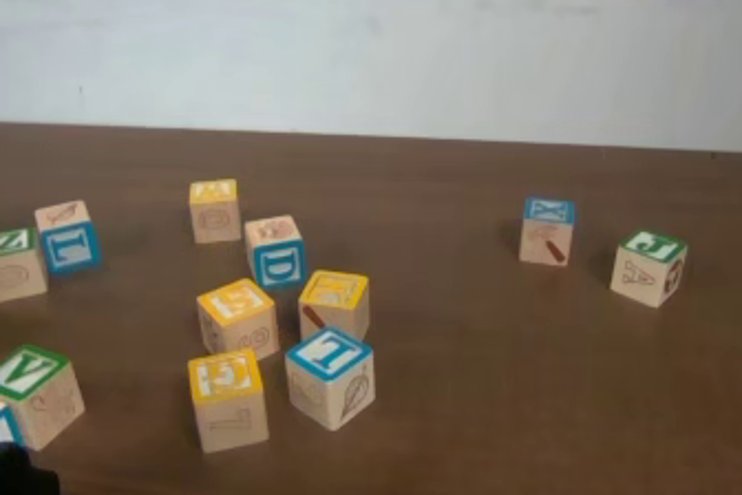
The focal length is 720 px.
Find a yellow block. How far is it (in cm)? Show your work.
Location: (224, 374)
Opposite edges: (191, 381), (257, 371)
Span in pixels = √((257 − 191)² + (381 − 371)²) = 67 px
True span ≈ 2.9 cm
Distance from the camera = focal length × true span ÷ span in pixels = 720 × 2.9 ÷ 67 = 31.2 cm
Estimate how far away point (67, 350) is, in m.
0.384
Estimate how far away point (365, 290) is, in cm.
38.2
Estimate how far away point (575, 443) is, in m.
0.326
